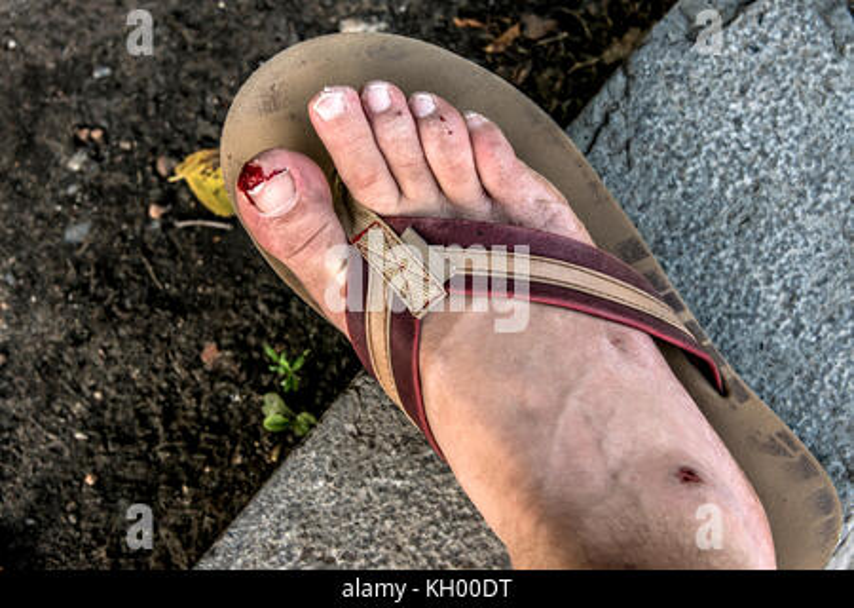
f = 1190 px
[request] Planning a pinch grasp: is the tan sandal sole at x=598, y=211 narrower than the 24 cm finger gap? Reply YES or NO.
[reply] YES
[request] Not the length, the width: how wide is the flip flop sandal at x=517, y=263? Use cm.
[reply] 11.8 cm
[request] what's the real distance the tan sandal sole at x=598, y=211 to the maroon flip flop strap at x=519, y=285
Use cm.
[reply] 6.6 cm
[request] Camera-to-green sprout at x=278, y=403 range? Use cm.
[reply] 52.3 cm
